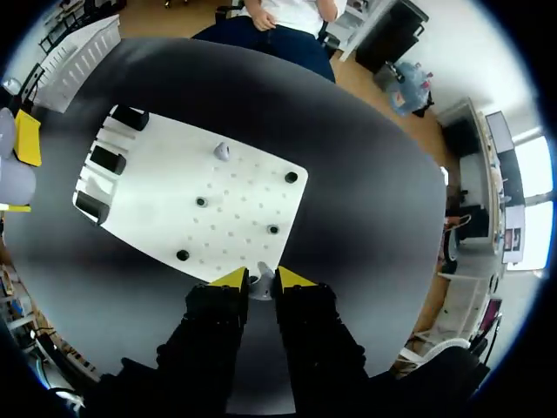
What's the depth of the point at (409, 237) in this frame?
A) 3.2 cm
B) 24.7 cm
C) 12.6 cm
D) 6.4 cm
B)
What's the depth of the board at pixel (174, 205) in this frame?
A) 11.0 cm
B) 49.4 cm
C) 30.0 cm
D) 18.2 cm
D)
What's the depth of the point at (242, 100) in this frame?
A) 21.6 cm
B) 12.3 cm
A)
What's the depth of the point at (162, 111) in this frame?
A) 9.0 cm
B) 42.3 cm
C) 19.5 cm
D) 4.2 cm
C)
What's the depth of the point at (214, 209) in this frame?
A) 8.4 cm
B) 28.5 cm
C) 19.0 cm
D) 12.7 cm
C)
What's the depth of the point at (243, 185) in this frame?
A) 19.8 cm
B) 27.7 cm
A)
